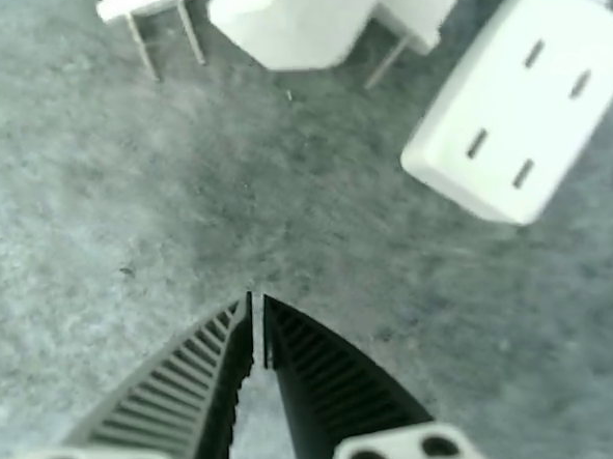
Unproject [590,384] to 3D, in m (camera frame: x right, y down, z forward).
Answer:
(0.067, 0.037, 0.112)

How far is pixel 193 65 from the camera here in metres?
0.10

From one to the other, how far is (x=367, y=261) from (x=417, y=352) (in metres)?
0.03

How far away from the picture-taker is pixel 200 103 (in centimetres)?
10.0

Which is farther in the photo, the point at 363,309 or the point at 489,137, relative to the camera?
the point at 363,309

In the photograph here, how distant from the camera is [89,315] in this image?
4.42 inches

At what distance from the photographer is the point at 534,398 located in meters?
0.11

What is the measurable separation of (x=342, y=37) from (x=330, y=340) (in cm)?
6.1

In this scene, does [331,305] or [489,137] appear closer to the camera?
[489,137]

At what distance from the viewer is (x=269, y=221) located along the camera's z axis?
0.11m

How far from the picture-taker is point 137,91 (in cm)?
10.0

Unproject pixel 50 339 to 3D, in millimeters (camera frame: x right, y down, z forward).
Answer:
(-62, 27, 114)

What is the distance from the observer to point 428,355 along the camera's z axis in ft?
0.37

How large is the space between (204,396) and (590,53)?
89 mm

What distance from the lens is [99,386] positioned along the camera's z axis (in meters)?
0.12

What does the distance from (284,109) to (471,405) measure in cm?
8.2
